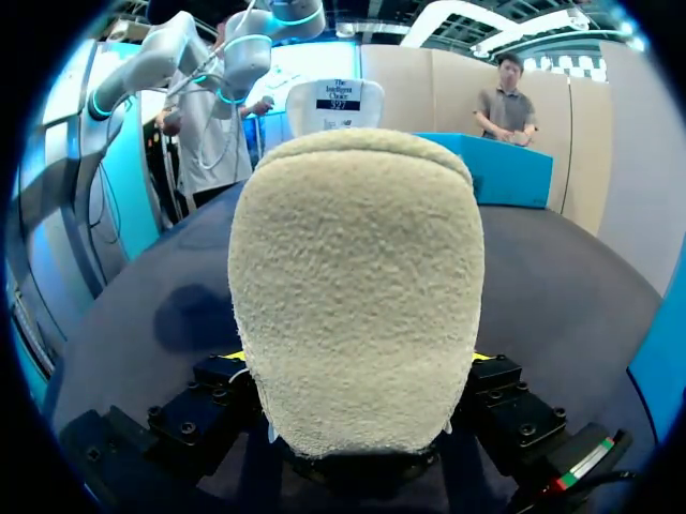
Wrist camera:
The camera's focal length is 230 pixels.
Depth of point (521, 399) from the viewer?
Estimated at 0.050 meters.
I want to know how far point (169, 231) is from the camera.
Looks like 0.377 meters.
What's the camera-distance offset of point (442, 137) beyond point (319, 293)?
0.363 meters, approximately.
